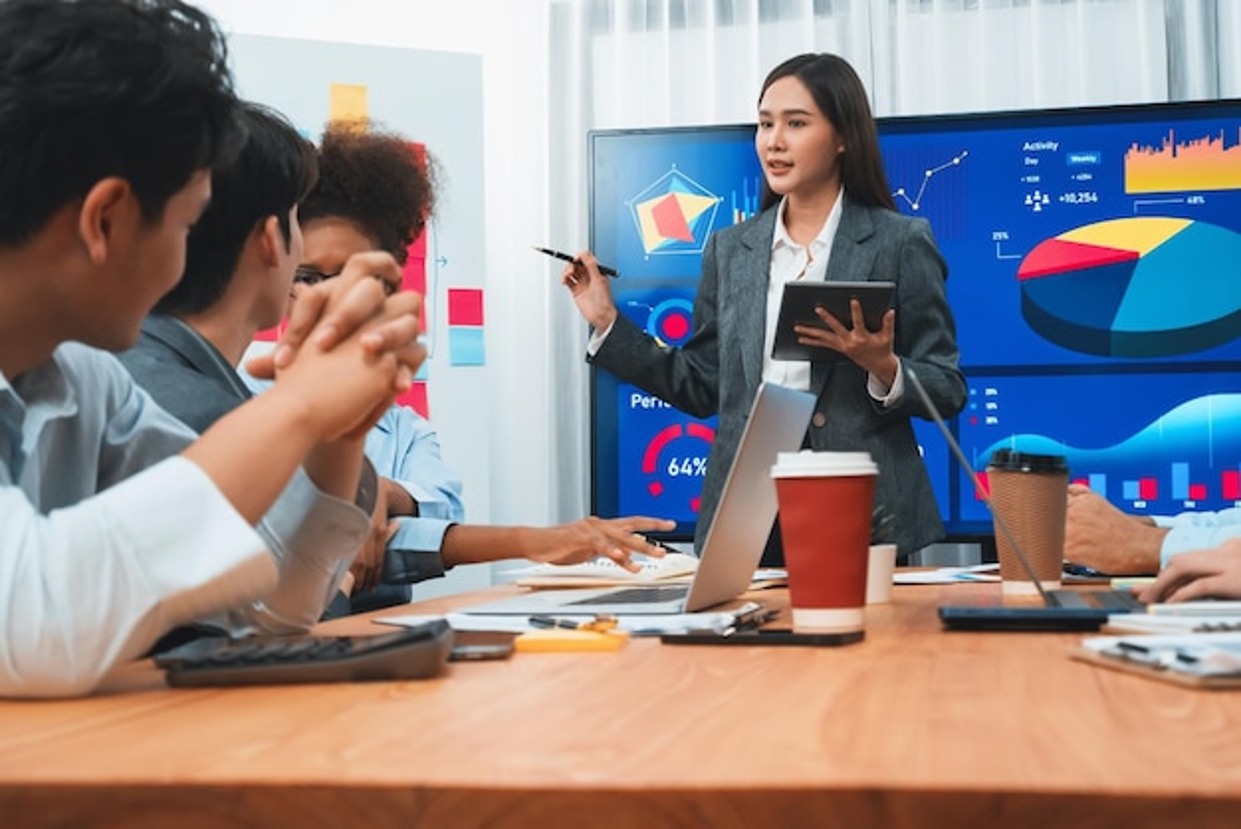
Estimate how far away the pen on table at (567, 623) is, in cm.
113.3
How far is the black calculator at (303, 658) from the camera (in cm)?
80.1
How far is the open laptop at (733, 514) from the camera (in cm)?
132.1
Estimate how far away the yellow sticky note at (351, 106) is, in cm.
366.8
